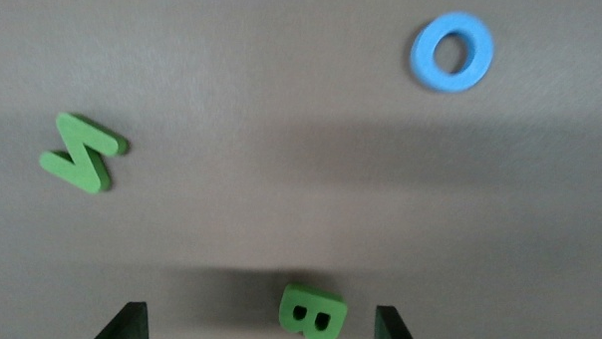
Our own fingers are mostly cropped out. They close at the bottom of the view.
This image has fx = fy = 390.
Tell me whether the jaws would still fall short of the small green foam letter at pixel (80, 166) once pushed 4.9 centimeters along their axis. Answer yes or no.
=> No.
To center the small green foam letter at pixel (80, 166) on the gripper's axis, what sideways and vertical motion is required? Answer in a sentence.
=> You'd move 8.6 centimeters to the left and 6.6 centimeters up.
